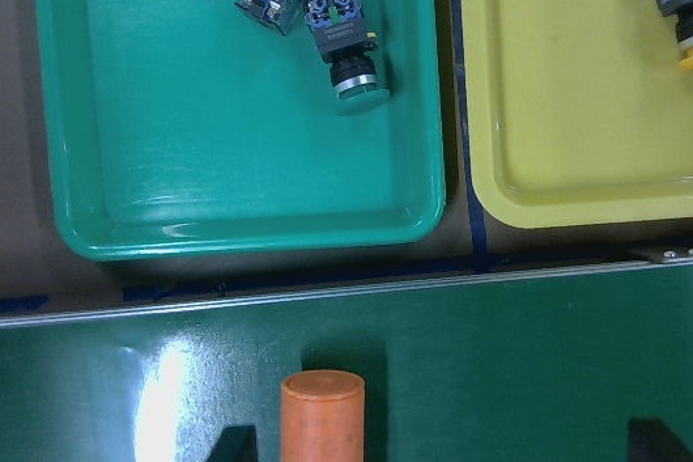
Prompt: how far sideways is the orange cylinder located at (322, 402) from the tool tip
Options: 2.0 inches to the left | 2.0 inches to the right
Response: 2.0 inches to the left

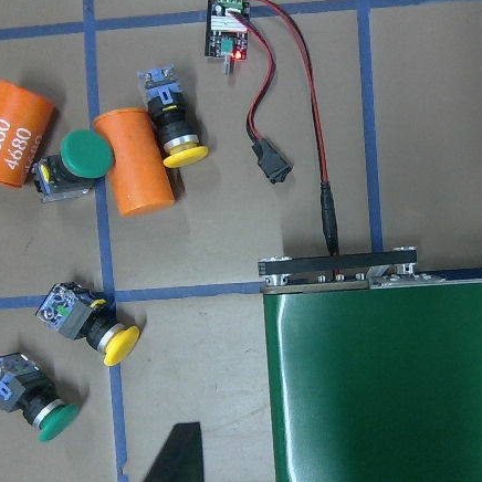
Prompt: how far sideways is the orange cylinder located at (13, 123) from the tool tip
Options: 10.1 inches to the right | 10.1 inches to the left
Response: 10.1 inches to the left

